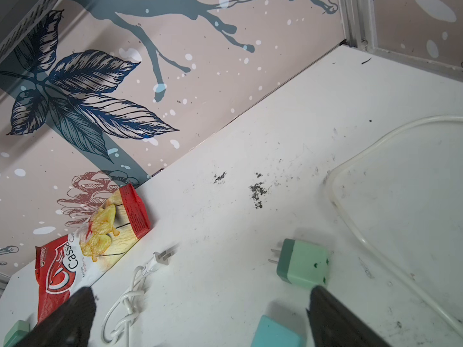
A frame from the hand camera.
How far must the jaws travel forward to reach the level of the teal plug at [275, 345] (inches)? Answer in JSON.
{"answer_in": 1.9}
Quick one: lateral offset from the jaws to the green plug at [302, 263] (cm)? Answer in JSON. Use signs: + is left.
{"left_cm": -10.7}
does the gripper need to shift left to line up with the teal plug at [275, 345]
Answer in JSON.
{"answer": false}
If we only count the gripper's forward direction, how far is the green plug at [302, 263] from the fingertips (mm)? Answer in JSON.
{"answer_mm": 99}
